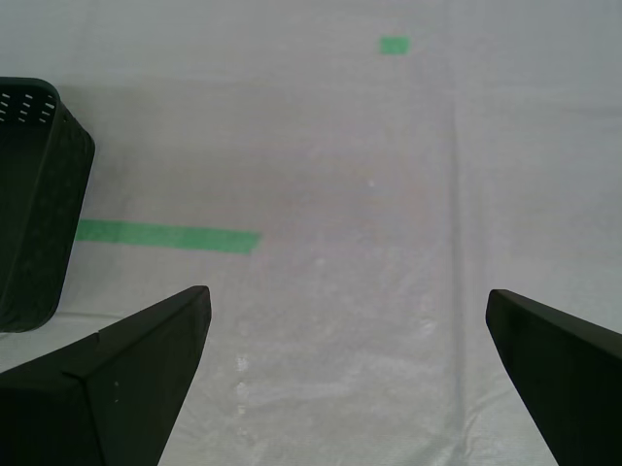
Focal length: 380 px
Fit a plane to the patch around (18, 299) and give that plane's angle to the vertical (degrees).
5
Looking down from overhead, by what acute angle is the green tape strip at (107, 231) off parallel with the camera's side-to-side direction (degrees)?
5
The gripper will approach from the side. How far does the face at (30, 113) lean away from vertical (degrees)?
9
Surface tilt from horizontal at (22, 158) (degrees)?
0
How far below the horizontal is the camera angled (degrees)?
73
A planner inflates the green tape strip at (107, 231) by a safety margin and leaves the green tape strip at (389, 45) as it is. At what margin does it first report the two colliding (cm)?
22
